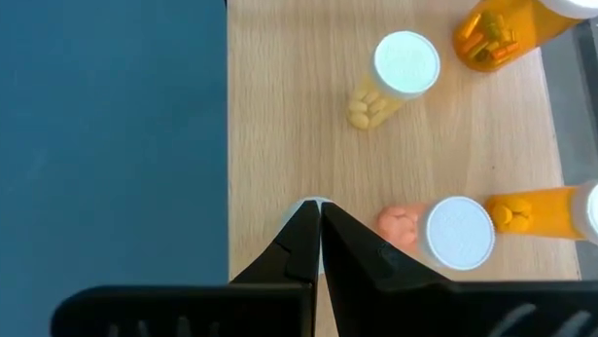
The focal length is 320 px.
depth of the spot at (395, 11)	19.8 cm
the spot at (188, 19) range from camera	34.0 cm
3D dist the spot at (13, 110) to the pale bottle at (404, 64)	37.4 cm
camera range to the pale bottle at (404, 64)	12.5 cm
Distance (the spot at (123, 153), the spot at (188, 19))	15.8 cm
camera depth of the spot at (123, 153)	31.2 cm
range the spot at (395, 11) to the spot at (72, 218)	32.9 cm
